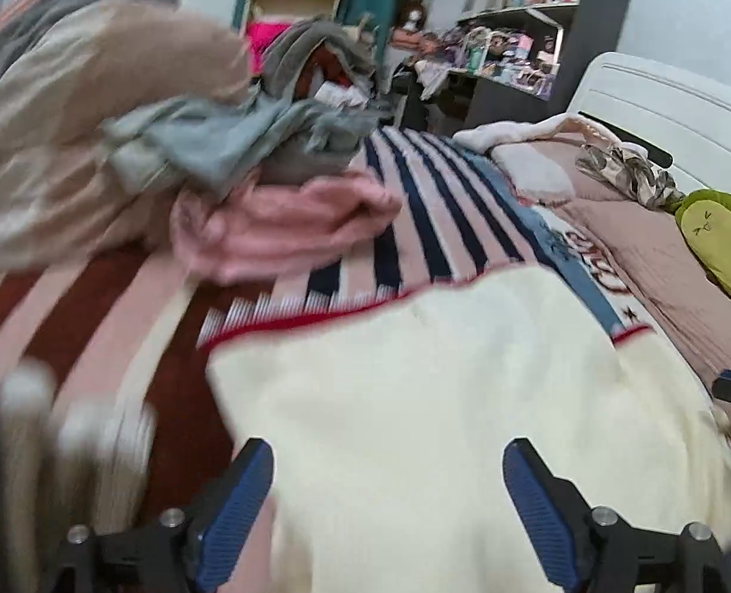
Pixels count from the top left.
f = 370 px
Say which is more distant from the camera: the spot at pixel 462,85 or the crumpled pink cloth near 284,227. That's the spot at pixel 462,85.
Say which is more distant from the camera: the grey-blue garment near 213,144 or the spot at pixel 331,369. That's the grey-blue garment near 213,144.
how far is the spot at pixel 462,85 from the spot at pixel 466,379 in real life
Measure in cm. It comes to 152.3 centimeters.
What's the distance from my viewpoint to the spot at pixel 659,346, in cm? The camera is 29.3 centimeters from the spot at pixel 659,346.
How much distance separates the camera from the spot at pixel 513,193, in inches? That's 31.3 inches.
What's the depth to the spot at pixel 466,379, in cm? Depth: 27.0 centimeters.
